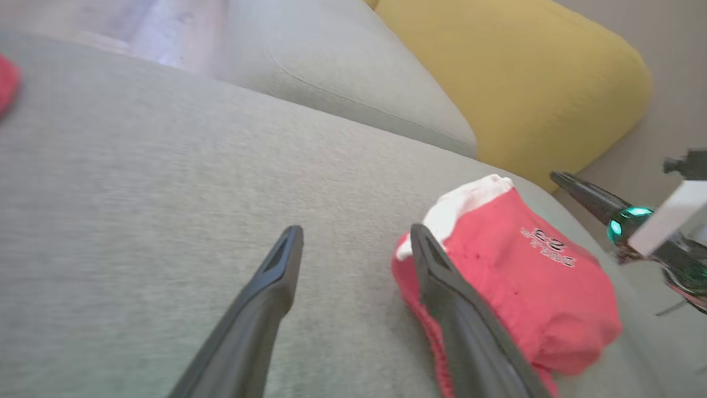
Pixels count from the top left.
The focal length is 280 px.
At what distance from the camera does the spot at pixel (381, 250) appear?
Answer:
around 19.5 cm
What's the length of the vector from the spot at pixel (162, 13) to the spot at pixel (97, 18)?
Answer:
around 24.3 cm
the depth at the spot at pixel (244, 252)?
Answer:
around 14.3 cm
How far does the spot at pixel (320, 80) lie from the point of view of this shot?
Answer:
around 47.1 cm
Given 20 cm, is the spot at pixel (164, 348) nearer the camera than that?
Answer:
yes
